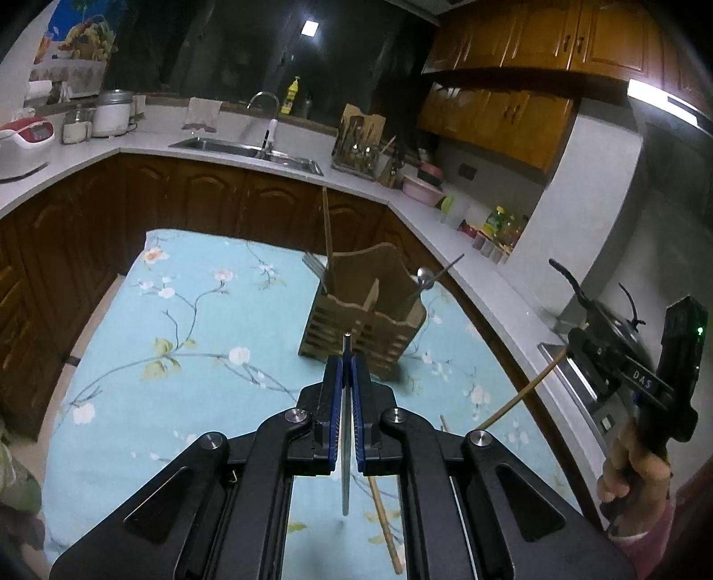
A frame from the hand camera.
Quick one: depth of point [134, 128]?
The camera's distance to point [134, 128] comes out to 1149 millimeters.

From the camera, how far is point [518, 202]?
The camera sees point [518, 202] at a depth of 1161 millimeters.

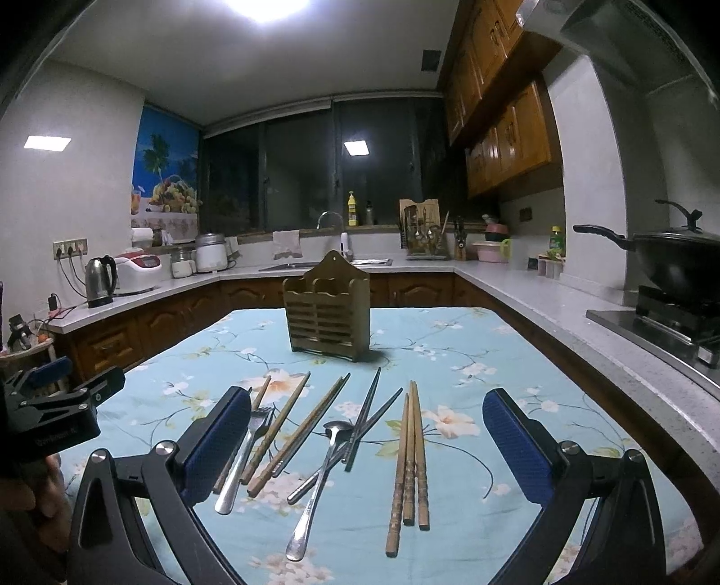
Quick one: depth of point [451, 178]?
The camera's distance to point [451, 178] comes out to 1938 millimeters.

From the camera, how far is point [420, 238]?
The camera sees point [420, 238] at a depth of 1753 millimeters.

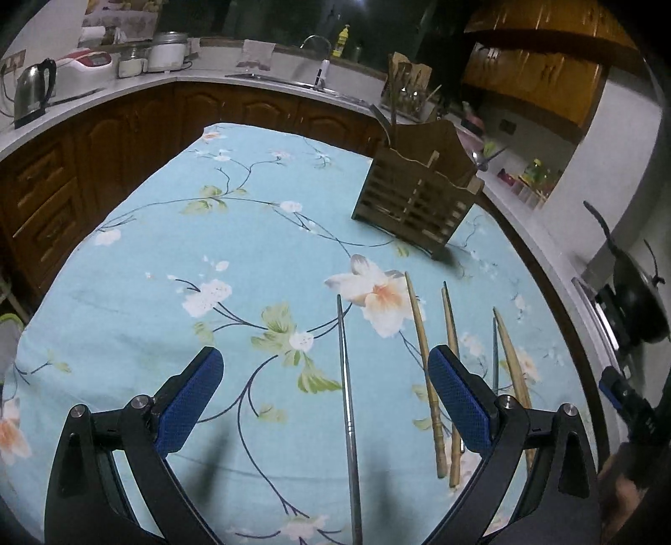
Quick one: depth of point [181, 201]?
The camera's distance to point [181, 201] comes out to 280 millimeters.

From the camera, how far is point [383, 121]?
The camera sees point [383, 121] at a depth of 270 millimeters.

